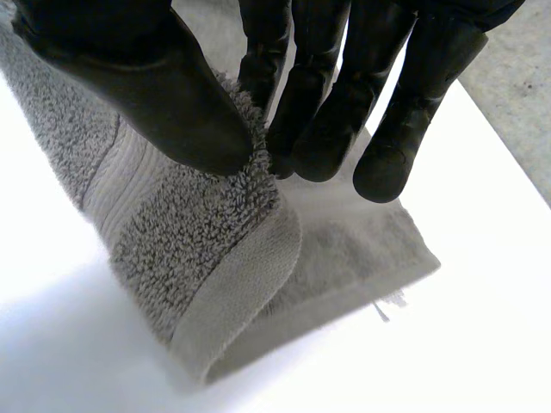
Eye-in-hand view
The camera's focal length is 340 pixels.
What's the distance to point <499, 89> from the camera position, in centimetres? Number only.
58.9

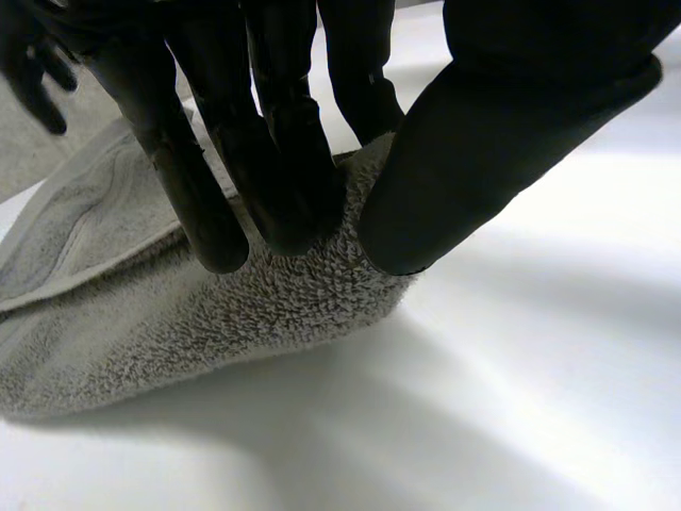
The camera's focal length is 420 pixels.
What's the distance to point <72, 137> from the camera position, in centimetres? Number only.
70.3

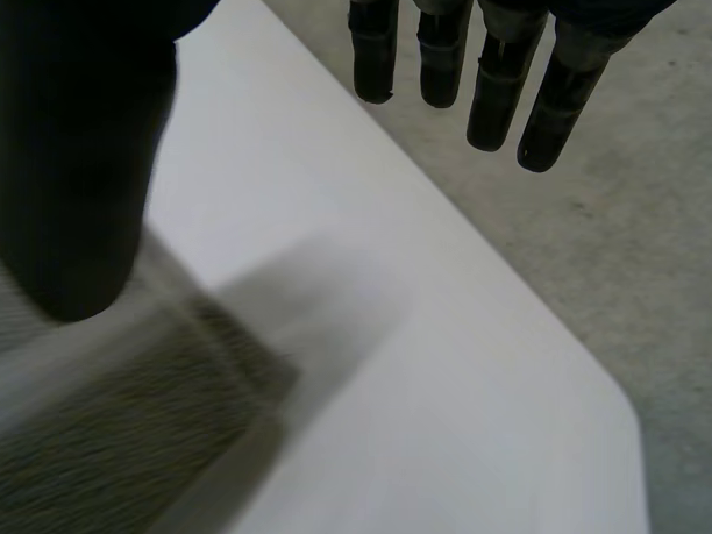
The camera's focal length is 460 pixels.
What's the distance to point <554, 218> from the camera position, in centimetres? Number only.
55.2

